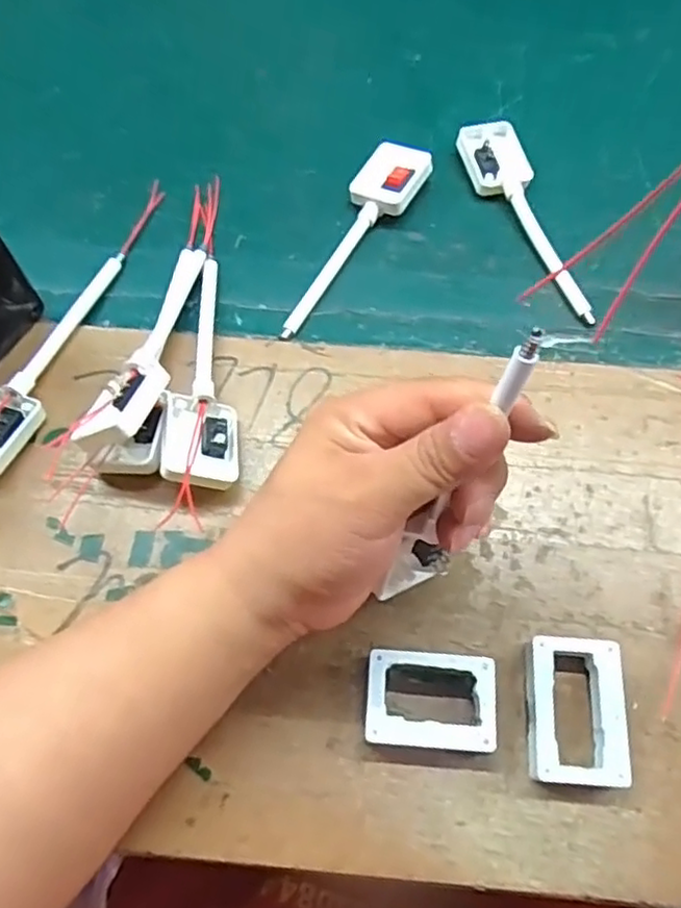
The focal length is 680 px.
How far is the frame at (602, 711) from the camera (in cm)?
30.6
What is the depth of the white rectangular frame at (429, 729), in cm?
30.7
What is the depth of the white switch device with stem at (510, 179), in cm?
42.2
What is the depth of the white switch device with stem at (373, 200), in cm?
41.9
